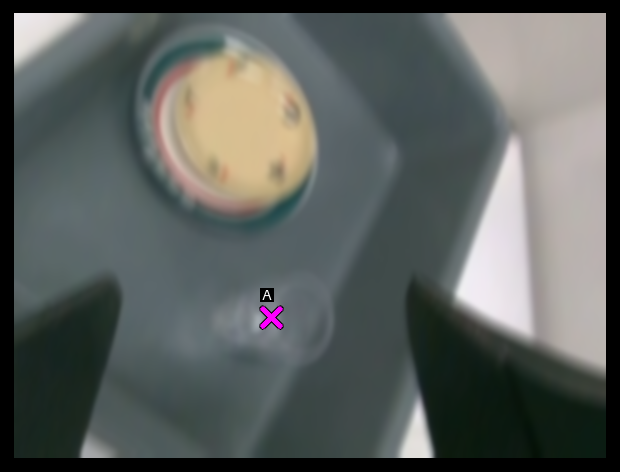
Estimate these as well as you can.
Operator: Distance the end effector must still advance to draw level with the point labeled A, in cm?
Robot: About 13.3 centimetres
